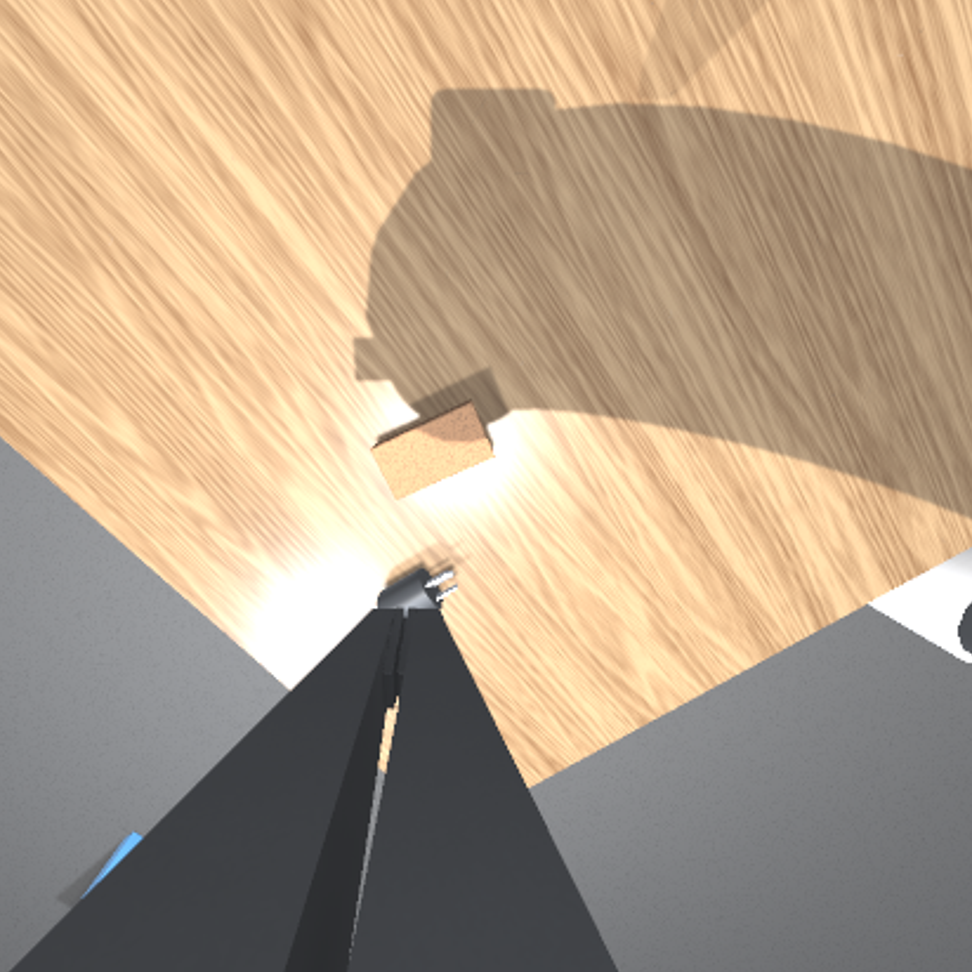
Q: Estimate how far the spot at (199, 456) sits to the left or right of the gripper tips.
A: left by 16.5 cm
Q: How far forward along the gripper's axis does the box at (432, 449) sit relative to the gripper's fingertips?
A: 19.2 cm
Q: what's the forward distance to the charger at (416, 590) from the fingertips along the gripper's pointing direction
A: 18.5 cm
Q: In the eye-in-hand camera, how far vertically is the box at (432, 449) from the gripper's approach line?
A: up by 0.2 cm
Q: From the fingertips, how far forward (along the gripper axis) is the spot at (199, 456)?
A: 22.2 cm
